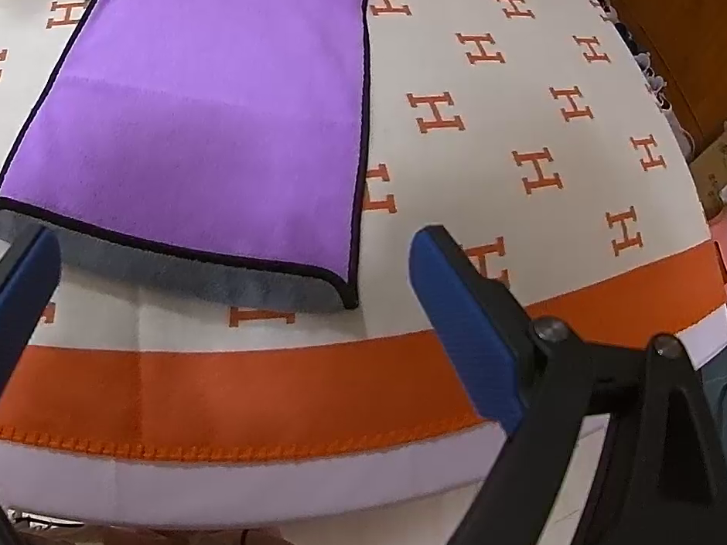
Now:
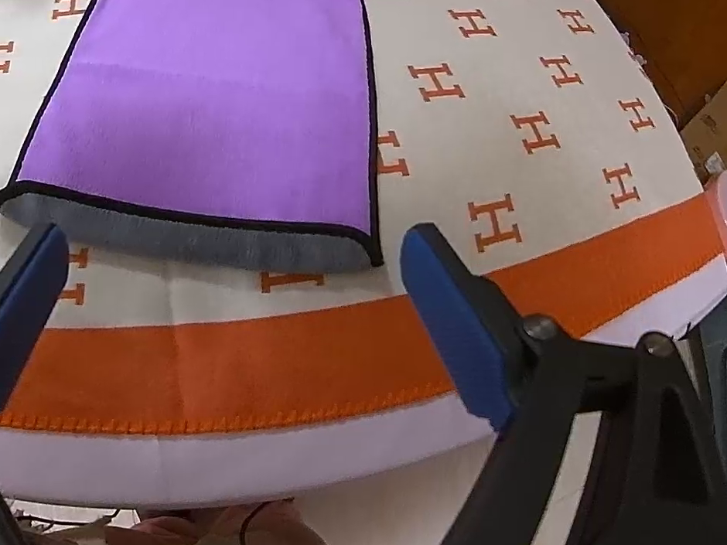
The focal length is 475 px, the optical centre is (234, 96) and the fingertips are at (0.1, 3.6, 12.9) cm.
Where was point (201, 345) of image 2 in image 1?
[165, 373]
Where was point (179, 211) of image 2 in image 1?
[149, 240]
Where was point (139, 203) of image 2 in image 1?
[111, 229]
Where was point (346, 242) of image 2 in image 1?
[319, 283]
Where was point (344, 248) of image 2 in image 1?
[316, 289]
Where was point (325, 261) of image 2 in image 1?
[295, 301]
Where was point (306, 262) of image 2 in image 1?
[275, 301]
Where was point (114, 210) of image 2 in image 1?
[87, 233]
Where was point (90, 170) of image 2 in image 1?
[67, 190]
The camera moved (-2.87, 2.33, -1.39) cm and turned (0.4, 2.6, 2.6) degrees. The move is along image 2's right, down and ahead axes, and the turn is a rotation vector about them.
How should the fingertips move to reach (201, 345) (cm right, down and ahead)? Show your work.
In image 1: (165, 373)
Lens distortion: too large to triangulate
Estimated depth ≈ 28.7 cm
Right of the camera ≈ -2.2 cm
Down from the camera ≈ 16.7 cm
From the fingertips = (right, down, depth) − fingertips = (-2.2, 16.7, 28.7) − (0.1, 3.6, 12.9) = (-2.3, 13.1, 15.8) cm
Between the fingers? no
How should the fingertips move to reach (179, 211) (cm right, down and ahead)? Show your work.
In image 1: (149, 240)
Lens distortion: small
Corrected for the turn = (149, 240) rotated by (-0.4, -2.6, -2.6) degrees = (133, 249)
Parallax in x = 133 − 179 = -46 px
Pixels from centre = 133 − 234 = -101 px
Depth = (focal length × move right − pixels from centre × move ahead) ÷ parallax = (475 × (-2.87) − (-101) × (-1.39)) ÷ (-46) = (-1363.25 − 140.39) ÷ (-46) = -1503.64 ÷ (-46) = 32.7 cm
Right of the camera ≈ -3.9 cm
Down from the camera ≈ 8.1 cm
From the fingertips = (right, down, depth) − fingertips = (-3.9, 8.1, 32.7) − (0.1, 3.6, 12.9) = (-4.0, 4.5, 19.8) cm
Between the fingers? no
